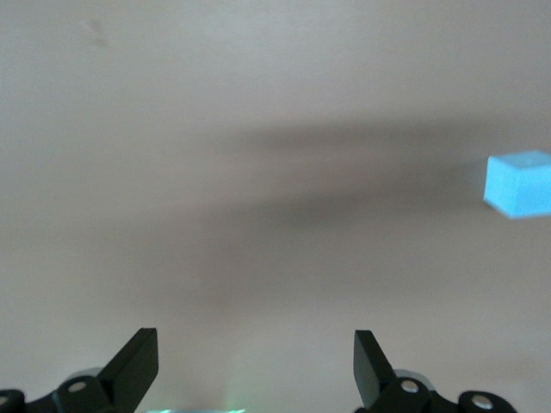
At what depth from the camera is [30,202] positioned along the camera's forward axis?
18.64 inches

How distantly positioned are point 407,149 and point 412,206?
0.268ft

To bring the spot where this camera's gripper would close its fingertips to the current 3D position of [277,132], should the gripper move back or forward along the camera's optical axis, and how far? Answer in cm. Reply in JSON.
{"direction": "forward", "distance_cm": 25.6}

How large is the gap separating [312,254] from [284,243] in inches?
1.78

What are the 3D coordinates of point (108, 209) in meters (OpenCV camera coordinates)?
(-0.241, -0.001, 0.473)

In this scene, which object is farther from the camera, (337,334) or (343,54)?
(337,334)

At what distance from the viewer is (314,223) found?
0.469 meters

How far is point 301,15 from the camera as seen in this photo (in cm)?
36.7

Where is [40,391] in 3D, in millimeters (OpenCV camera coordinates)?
(-456, 346, 634)

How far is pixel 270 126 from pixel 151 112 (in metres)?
0.151

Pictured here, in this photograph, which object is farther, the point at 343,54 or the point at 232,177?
the point at 232,177

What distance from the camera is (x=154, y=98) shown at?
1.342 feet

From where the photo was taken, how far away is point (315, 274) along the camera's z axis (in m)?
0.503

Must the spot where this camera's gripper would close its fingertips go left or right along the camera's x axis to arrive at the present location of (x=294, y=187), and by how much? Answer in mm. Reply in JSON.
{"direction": "right", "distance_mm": 32}

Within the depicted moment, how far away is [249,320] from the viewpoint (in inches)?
21.43

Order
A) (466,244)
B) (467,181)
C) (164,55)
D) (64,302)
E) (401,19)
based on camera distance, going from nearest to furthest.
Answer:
1. (401,19)
2. (164,55)
3. (467,181)
4. (466,244)
5. (64,302)

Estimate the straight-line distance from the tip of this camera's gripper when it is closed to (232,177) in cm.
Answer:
30.6

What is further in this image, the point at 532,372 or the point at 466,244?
the point at 532,372

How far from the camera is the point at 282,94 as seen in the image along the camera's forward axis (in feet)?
1.317

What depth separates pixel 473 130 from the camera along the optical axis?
16.12 inches

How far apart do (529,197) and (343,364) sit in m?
0.383

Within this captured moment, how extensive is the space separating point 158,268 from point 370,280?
0.323 metres

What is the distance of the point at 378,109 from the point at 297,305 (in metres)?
0.314

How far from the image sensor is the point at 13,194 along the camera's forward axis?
18.46 inches

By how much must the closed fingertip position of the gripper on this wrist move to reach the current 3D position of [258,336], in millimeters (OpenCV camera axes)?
(-22, 150, 393)

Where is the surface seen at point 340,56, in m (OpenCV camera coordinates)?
(0.072, -0.177, 0.382)

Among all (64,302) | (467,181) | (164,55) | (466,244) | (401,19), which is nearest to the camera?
(401,19)
